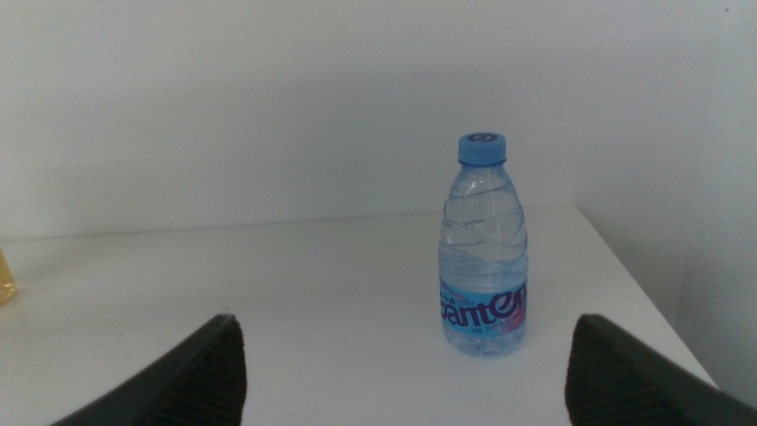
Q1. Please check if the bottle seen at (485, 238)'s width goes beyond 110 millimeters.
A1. no

